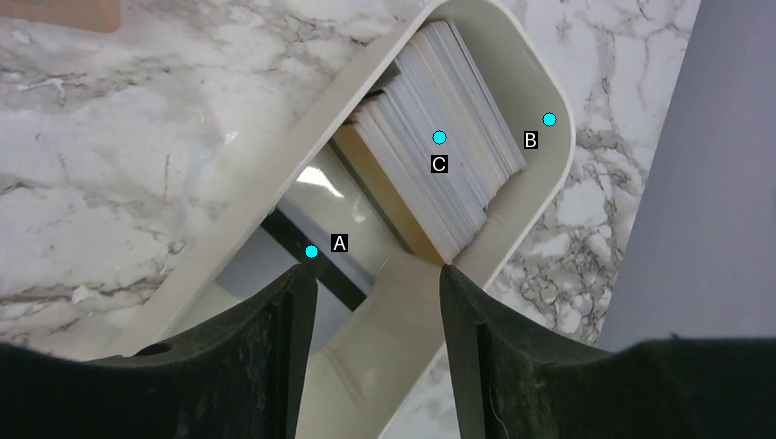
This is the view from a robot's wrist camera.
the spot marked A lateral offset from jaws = left by 1.5 inches
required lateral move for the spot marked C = right
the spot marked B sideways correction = right by 3.3 inches
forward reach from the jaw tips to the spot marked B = 3.3 inches
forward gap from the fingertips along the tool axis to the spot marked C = 2.6 inches
